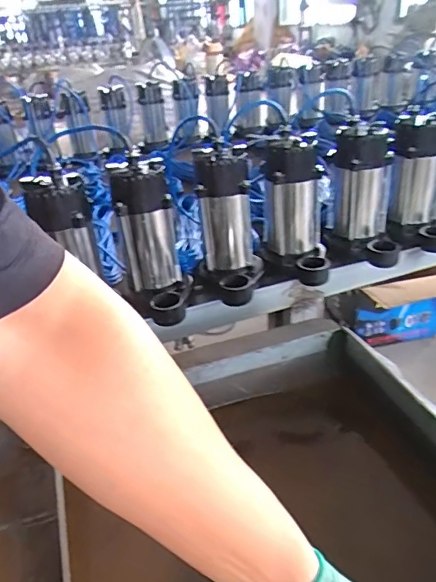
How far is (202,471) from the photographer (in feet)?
0.934

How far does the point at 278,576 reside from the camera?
0.306 m

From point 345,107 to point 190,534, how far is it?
1.728m

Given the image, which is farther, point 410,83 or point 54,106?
point 410,83

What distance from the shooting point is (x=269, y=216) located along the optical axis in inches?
35.21

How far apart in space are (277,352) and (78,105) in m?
1.322

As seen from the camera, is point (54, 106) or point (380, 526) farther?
point (54, 106)

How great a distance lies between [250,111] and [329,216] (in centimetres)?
114.8

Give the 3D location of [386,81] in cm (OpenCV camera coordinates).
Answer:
(74.0, -92.2, 205.7)

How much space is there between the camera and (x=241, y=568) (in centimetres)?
30.5

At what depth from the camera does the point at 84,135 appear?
1.749 m

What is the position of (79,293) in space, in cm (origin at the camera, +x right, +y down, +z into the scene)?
(-7.9, 0.2, 26.8)

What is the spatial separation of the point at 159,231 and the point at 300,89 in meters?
1.313

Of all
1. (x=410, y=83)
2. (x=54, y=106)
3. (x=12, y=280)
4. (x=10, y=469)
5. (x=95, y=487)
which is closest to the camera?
(x=12, y=280)

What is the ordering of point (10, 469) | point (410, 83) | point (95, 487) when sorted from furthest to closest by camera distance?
point (410, 83)
point (10, 469)
point (95, 487)

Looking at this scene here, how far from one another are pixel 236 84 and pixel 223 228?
4.405 feet

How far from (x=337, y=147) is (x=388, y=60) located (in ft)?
4.535

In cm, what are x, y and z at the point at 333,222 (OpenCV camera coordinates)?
(24.5, -14.7, 99.6)

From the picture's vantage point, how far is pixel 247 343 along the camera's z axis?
2.349 ft

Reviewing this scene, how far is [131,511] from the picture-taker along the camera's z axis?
29.2cm

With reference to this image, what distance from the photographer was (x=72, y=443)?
0.881ft

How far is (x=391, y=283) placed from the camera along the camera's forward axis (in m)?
1.798
